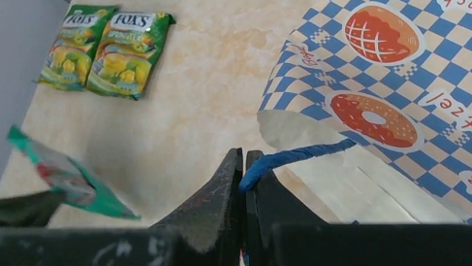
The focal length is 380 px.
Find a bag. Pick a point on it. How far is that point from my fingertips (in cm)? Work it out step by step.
Where the fingertips would meet: pixel (247, 155), depth ≈ 14.9 cm
Bag: pixel (66, 68), depth ≈ 63.8 cm
Ahead = object depth − fingertip depth = 63.8 − 14.9 = 48.9 cm
Right of the fingertips ≈ -31.8 cm
Down from the fingertips ≈ -7.9 cm
Distance = √(ahead² + right² + down²) = √(48.9² + (-31.8)² + (-7.9)²) = 58.9 cm
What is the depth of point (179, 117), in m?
0.535
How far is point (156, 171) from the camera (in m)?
0.526
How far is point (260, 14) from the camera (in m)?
0.524
